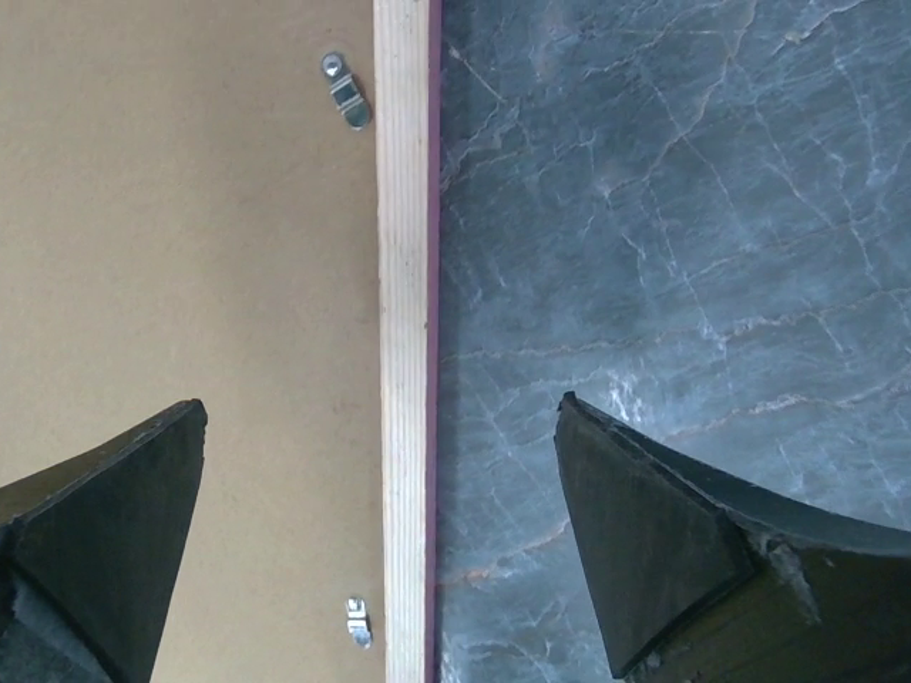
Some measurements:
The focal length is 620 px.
the small metal clip @ (345, 88) lateral side:
Left.
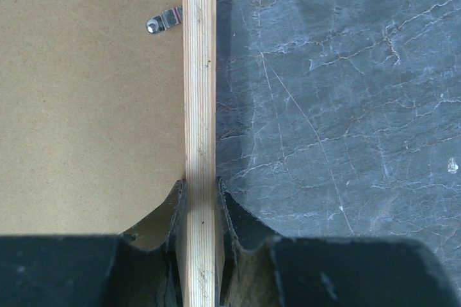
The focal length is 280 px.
the small metal clip lateral side:
Left.
